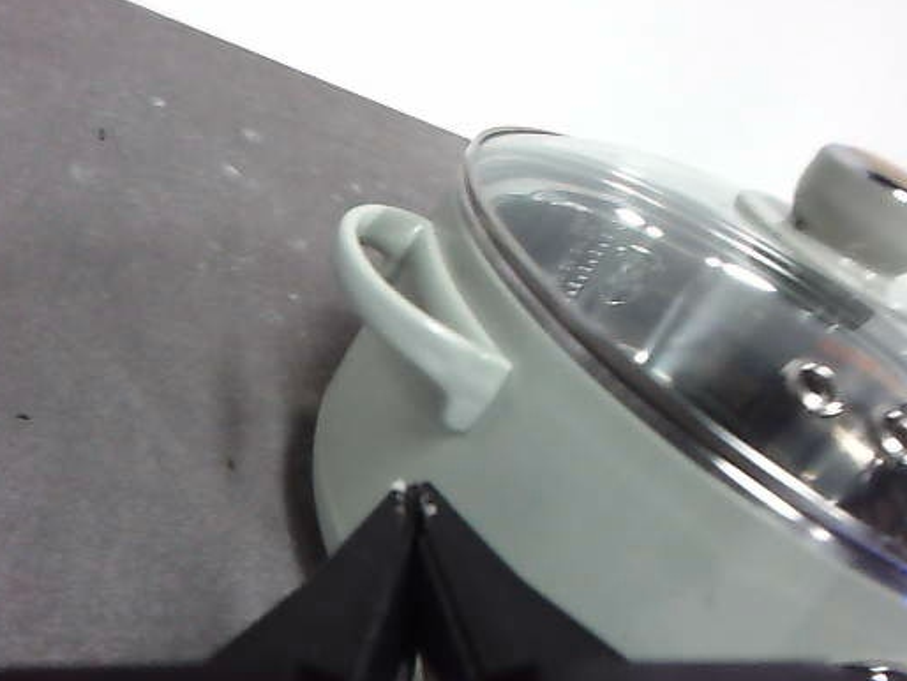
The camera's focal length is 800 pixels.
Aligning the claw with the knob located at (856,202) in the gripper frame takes 13.1 cm right and 2.9 cm up.
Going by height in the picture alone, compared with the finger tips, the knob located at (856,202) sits higher.
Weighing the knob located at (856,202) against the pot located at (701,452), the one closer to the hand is the pot.
